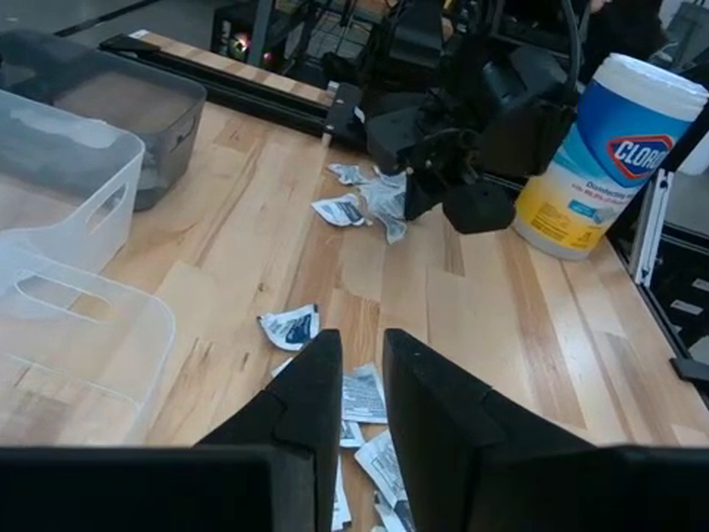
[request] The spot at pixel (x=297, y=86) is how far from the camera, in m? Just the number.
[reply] 0.770
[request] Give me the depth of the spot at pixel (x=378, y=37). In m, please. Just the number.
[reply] 0.565
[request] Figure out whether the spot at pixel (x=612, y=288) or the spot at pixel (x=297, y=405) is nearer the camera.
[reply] spot at pixel (x=297, y=405)
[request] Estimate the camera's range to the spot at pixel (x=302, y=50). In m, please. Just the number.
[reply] 2.585
